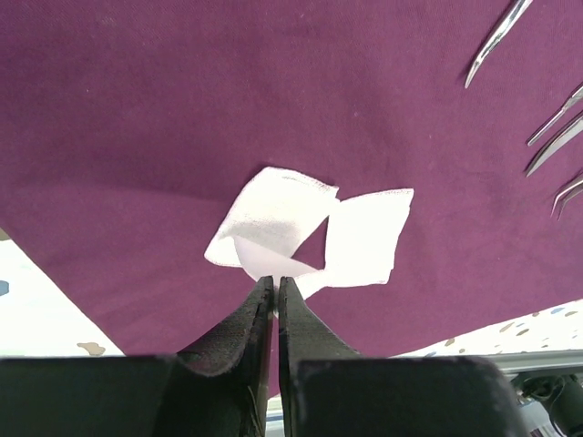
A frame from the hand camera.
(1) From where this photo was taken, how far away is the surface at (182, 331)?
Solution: Roughly 22.9cm.
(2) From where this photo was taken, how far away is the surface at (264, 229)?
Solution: Roughly 18.6cm.
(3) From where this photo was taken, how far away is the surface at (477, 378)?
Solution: Roughly 3.3cm.
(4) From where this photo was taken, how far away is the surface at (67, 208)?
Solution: Roughly 15.1cm.
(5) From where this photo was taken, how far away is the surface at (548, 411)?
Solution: Roughly 52.5cm.
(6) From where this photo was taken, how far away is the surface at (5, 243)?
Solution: Roughly 15.8cm.
